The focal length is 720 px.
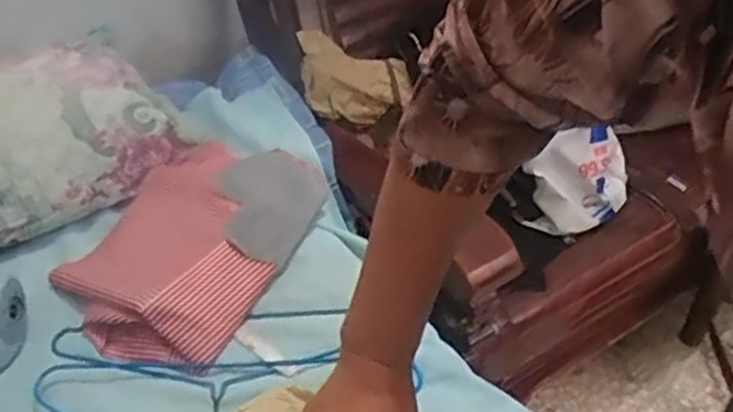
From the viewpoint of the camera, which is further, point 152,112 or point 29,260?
point 152,112

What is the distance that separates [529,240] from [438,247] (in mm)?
726

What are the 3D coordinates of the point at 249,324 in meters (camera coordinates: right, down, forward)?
(-0.133, 0.135, 0.818)

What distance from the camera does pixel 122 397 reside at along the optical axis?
749mm

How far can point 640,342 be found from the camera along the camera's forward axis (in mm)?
1507

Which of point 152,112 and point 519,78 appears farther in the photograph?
point 152,112

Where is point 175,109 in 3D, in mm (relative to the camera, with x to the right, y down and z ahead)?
(-295, -149, 1106)

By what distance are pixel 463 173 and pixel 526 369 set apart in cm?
85.0

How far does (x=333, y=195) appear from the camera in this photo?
103.6 centimetres

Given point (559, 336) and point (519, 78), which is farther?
point (559, 336)

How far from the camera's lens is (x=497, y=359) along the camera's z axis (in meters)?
1.163

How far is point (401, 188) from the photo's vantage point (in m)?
0.503

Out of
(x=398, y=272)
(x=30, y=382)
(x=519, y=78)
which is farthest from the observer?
(x=30, y=382)

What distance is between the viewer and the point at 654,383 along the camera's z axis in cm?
143.7

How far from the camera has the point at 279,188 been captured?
964 millimetres

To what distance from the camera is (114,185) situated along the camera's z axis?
954 millimetres

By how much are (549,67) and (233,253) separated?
566mm

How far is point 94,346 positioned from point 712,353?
4.070 ft

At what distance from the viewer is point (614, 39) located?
11.89 inches

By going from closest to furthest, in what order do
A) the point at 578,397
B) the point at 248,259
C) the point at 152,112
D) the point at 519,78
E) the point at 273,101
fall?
1. the point at 519,78
2. the point at 248,259
3. the point at 152,112
4. the point at 273,101
5. the point at 578,397

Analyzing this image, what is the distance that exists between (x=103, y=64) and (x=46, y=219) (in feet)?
0.855

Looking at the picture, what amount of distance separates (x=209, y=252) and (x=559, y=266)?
2.127 feet

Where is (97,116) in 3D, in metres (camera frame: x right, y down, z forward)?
(-0.373, -0.125, 0.991)
